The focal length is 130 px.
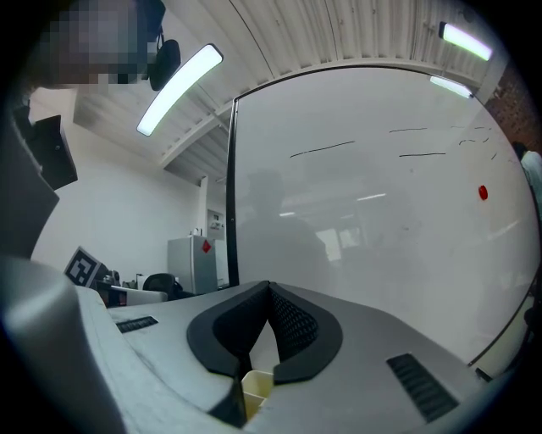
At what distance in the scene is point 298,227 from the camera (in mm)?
210

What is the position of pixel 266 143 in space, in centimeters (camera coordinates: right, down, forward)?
(-0.8, -17.2, 28.4)

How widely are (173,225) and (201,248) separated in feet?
3.125

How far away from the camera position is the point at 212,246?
7.134ft

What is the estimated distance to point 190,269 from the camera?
1.654 meters

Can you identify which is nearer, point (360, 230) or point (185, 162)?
point (360, 230)

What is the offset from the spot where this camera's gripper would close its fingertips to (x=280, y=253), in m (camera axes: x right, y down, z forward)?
(0.026, 0.010, 0.103)

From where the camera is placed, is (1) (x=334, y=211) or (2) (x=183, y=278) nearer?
(1) (x=334, y=211)

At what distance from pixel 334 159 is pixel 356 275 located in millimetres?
204

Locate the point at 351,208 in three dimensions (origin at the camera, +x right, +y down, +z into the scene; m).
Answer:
(0.133, -0.011, 0.188)

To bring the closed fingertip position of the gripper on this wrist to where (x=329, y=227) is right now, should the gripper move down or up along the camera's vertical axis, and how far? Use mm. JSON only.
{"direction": "up", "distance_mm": 34}

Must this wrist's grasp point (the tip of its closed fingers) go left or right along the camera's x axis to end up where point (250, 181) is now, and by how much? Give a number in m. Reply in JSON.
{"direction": "left", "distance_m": 0.034}

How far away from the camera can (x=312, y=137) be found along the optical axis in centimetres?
24.5

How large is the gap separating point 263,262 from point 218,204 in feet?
10.848

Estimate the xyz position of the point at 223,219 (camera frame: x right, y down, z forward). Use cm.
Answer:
(-120.4, 8.4, 329.5)

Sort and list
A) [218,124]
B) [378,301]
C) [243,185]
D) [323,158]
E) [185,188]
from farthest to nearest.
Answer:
[185,188] → [218,124] → [243,185] → [323,158] → [378,301]

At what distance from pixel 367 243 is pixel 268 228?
16.5cm

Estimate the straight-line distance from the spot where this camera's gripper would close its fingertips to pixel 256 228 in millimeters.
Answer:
134

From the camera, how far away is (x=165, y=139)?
1.766 metres

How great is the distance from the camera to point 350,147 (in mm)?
212

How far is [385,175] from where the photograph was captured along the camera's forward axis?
0.583 feet

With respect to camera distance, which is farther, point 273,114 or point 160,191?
point 160,191

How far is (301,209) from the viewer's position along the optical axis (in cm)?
21.6

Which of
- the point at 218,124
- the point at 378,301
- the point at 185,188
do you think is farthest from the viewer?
the point at 185,188

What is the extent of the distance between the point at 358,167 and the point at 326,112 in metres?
0.178

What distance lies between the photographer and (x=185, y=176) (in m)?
2.754

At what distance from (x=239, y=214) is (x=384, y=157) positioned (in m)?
0.309
